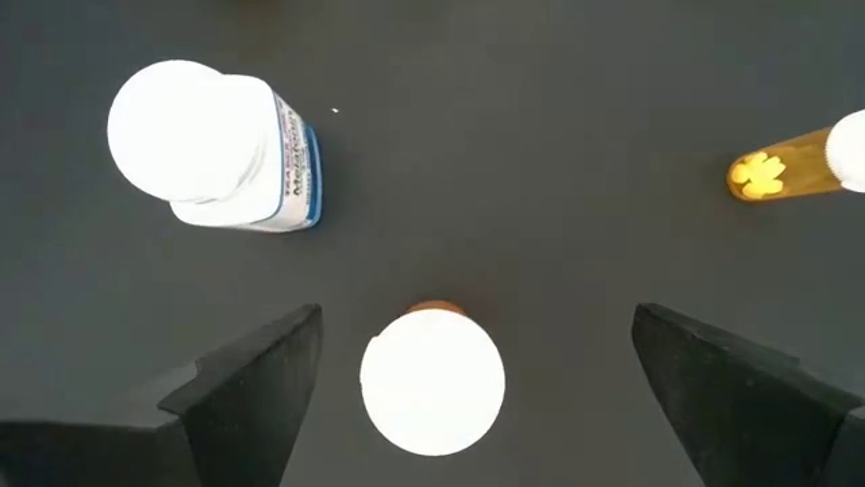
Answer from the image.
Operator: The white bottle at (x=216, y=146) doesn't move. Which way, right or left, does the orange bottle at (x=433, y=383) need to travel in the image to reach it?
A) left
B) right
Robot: A) left
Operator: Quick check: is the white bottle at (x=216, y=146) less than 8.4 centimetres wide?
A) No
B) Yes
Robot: B) Yes
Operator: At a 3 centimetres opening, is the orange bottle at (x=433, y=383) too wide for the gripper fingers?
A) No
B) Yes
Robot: B) Yes
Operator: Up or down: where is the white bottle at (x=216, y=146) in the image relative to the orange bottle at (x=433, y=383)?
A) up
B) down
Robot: A) up
